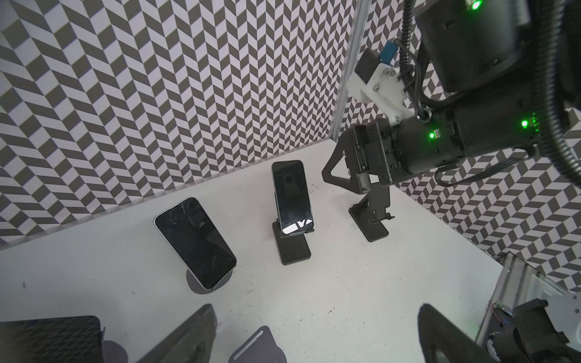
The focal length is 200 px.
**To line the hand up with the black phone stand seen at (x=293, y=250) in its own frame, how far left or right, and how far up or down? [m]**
Left by 0.034 m, down by 0.236 m.

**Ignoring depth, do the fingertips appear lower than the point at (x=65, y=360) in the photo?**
No.

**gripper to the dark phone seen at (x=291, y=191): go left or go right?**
Left.

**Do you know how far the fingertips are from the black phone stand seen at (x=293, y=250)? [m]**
0.389 m.

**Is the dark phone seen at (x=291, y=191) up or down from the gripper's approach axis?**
Down.

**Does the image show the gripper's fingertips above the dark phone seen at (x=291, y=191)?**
No.

